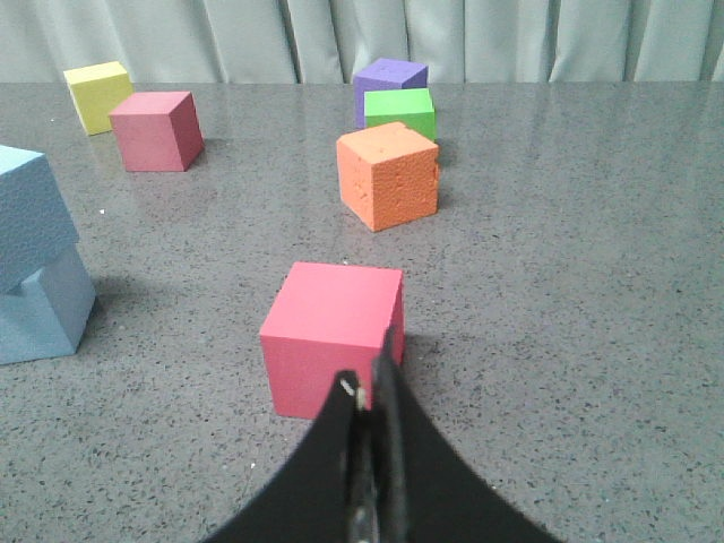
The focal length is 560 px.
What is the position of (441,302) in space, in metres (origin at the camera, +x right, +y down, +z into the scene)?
(0.055, 0.029, 0.371)

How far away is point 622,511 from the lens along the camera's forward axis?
24.9cm

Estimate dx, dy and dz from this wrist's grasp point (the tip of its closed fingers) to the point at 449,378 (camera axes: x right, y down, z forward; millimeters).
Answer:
(49, 36, 201)

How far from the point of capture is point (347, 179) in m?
0.461

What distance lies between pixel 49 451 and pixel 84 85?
458mm

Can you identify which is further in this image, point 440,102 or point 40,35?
point 40,35

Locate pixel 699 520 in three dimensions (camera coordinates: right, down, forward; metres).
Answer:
(0.148, 0.114, 0.243)

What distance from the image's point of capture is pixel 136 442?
11.59 inches

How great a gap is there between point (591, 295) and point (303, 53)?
1.699 ft

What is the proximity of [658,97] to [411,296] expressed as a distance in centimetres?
45.6

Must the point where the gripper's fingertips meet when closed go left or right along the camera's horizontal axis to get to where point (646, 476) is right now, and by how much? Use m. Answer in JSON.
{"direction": "right", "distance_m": 0.131}

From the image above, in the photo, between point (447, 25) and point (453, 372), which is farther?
point (447, 25)

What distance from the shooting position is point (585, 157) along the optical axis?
53.1cm

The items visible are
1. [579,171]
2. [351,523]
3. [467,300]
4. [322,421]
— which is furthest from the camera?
[579,171]

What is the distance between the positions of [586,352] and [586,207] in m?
0.172

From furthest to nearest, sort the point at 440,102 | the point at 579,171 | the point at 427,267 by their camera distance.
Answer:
1. the point at 440,102
2. the point at 579,171
3. the point at 427,267

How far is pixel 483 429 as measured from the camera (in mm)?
288

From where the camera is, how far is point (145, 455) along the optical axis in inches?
11.32

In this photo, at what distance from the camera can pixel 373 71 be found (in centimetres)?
58.7

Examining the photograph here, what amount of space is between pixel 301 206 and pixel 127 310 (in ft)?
0.559

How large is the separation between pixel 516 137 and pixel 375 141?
0.672 ft

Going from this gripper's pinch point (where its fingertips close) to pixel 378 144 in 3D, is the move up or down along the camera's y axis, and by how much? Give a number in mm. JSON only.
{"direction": "up", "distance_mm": 122}

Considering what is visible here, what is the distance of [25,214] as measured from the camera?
0.309 m

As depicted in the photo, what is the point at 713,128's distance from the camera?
0.567 meters

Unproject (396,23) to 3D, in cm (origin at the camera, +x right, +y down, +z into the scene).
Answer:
(4.7, -29.3, 69.8)

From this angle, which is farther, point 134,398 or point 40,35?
point 40,35

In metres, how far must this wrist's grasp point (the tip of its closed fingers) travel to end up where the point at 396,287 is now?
0.177
